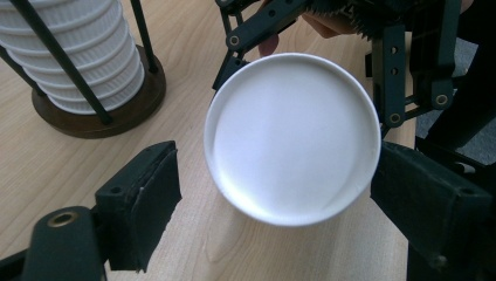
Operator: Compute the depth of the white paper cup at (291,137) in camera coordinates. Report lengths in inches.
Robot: Around 3.2 in.
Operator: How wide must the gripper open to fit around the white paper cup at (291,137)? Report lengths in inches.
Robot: Around 2.1 in.
